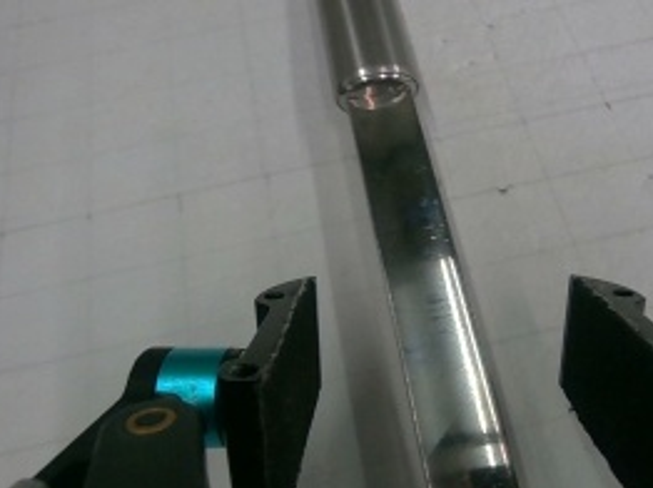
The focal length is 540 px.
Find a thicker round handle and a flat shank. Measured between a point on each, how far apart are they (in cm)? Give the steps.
Thicker round handle: pixel (375, 51), depth ~ 14.9 cm
Flat shank: pixel (419, 285), depth ~ 12.4 cm
Gap across the image ~ 6.6 cm
Depth gap = 14.9 - 12.4 = 2.5 cm
Distance = sqrt(gap across the image**2 + depth gap**2) = sqrt(6.6**2 + 2.5**2) = 7.1 cm
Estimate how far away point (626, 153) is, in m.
0.142
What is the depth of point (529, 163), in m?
0.142
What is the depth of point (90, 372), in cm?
12.7
